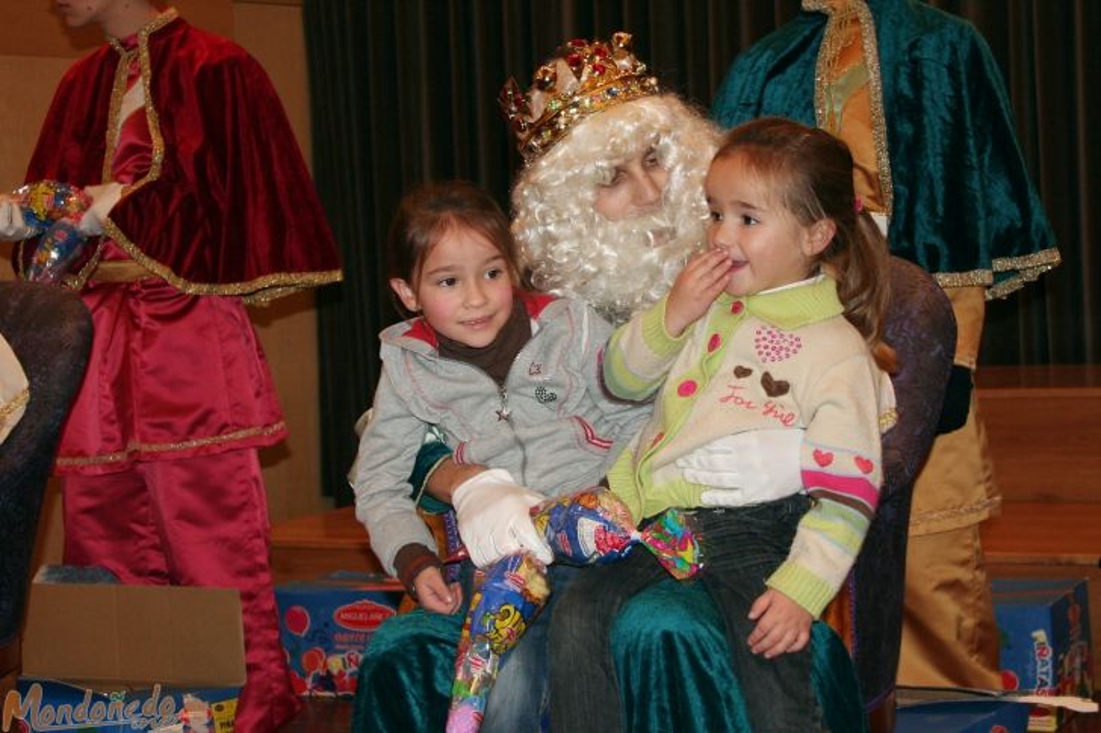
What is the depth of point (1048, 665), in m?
3.236
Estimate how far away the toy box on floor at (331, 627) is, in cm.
380.1
